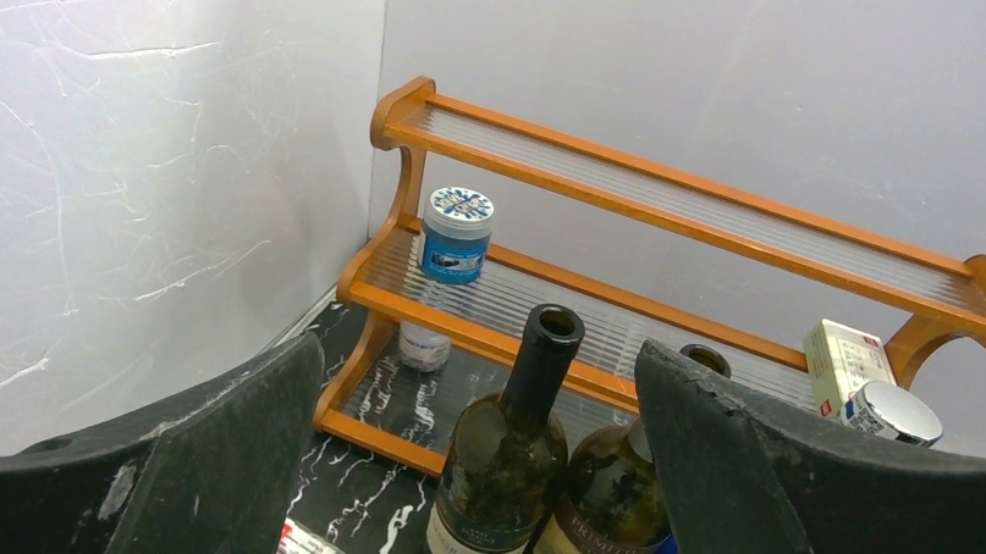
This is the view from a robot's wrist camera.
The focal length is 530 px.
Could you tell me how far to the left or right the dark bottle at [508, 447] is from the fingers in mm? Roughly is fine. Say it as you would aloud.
seventeen millimetres right
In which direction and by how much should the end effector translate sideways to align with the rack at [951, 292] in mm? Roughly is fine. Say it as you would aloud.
three hundred fifty-one millimetres right
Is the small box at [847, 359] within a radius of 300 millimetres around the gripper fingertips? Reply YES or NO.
NO
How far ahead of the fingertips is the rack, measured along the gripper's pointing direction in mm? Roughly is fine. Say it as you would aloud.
one hundred sixty-four millimetres
